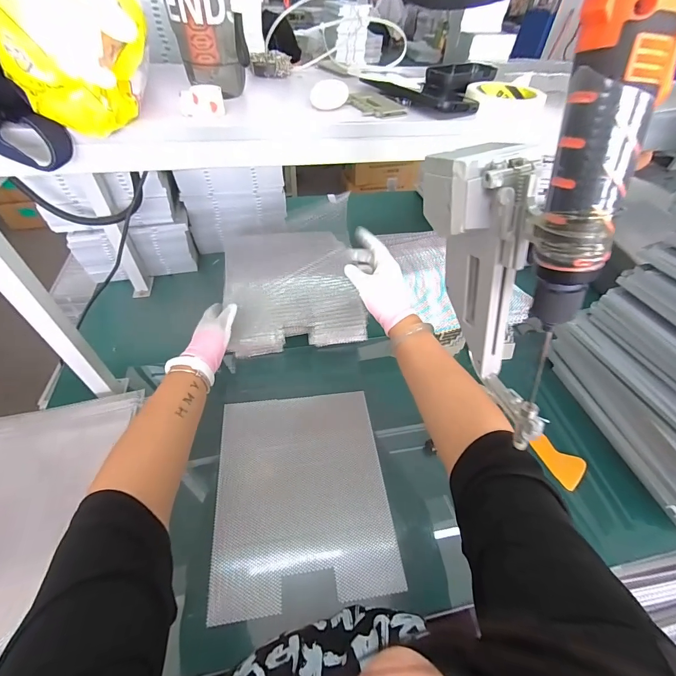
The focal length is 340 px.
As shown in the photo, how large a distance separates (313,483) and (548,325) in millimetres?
477

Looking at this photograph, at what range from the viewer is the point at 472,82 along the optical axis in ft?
1.579

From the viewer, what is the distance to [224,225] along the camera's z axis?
90.6 cm

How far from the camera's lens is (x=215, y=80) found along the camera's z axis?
456mm

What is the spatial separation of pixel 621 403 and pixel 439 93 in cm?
58.5

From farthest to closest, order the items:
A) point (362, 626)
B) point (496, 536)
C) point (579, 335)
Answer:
point (579, 335)
point (362, 626)
point (496, 536)

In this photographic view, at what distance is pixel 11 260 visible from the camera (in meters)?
0.418

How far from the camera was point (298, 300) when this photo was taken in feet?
2.252

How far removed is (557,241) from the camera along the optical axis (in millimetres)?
190

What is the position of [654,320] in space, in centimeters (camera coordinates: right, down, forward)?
(47.7, -2.6, 50.8)

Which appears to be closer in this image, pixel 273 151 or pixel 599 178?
pixel 599 178

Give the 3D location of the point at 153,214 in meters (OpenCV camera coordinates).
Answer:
(-0.425, -0.285, 0.777)

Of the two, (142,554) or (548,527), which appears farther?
(142,554)

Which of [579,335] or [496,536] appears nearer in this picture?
[496,536]

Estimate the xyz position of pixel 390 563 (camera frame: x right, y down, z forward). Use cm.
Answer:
(7.6, 32.9, 49.2)

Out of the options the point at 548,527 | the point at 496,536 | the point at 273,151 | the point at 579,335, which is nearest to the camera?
the point at 548,527

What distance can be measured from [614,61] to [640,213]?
513 millimetres

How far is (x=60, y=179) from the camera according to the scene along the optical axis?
0.679 meters

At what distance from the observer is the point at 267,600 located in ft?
1.522

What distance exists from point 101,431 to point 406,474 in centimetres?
56.8

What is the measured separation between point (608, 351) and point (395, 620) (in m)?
0.550

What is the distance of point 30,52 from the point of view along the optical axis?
0.282 m

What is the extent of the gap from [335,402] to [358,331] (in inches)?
5.81
